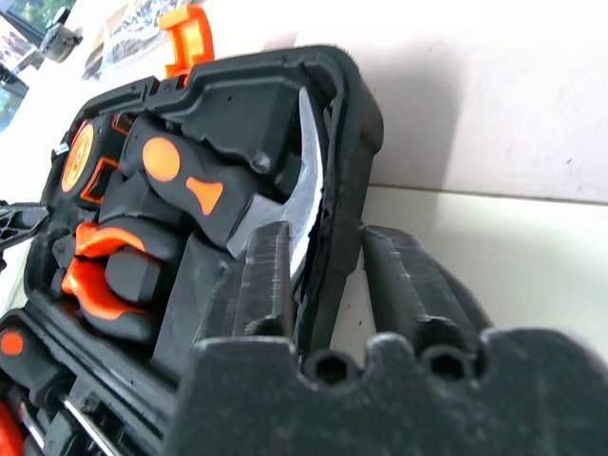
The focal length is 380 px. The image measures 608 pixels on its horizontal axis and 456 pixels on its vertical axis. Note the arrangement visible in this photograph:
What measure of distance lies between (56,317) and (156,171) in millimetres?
104

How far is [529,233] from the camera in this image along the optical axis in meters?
0.11

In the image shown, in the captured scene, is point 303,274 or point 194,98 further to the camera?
point 194,98

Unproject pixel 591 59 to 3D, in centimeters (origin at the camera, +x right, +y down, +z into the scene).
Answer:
(9.4, -5.4, 12.0)

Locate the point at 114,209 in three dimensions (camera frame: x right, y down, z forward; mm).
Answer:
(-99, -9, 200)

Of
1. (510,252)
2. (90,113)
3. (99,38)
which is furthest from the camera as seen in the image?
(99,38)

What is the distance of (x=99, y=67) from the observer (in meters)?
0.41

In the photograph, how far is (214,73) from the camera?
0.564 feet

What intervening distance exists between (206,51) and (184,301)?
5.15 inches

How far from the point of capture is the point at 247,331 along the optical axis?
2.59 inches

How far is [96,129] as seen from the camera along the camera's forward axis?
0.23m

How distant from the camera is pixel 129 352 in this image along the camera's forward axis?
0.17 meters

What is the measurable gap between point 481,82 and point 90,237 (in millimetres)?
202

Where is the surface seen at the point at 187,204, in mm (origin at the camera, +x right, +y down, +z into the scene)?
(-49, -10, 165)

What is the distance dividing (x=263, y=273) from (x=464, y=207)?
83 mm

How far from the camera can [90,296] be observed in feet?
0.62

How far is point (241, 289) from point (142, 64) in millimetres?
340

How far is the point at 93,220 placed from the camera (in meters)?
0.22

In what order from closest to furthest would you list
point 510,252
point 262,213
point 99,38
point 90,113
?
point 510,252 < point 262,213 < point 90,113 < point 99,38

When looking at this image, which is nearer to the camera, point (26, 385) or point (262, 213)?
point (262, 213)

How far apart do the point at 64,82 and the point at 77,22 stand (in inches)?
4.97

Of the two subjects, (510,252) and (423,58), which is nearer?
(510,252)

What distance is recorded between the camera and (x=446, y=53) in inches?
6.00
